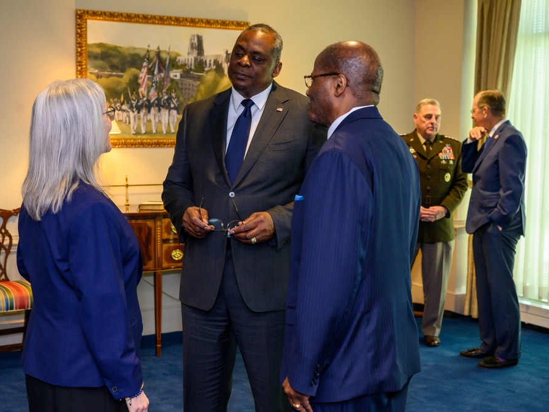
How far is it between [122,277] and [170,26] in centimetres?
390

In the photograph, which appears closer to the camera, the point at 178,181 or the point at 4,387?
the point at 178,181

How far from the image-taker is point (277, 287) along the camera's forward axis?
2536mm

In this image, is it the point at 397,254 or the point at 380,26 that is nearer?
the point at 397,254

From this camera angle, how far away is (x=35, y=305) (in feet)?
6.05

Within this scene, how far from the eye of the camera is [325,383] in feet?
5.57

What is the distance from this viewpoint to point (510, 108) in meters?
5.73

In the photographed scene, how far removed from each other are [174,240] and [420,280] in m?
2.76

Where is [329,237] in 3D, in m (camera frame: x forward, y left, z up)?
(1.65, -0.15, -0.08)

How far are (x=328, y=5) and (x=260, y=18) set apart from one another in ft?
2.57

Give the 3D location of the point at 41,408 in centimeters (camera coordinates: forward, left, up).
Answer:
(180, 68, -59)

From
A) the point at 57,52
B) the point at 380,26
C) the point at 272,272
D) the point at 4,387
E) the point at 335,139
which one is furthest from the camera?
the point at 380,26

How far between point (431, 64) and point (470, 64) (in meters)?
0.46

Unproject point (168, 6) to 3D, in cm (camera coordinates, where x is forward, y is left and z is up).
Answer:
(527, 90, 169)

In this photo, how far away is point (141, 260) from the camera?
6.39 feet

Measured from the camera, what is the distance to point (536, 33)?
5.48m

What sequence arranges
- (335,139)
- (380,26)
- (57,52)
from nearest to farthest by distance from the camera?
(335,139)
(57,52)
(380,26)

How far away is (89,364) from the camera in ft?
5.71

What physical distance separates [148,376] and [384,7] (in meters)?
4.27

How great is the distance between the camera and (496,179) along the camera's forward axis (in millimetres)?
4593

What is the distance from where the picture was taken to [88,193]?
1773mm

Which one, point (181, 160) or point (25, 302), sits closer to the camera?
point (181, 160)

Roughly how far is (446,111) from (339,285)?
486cm
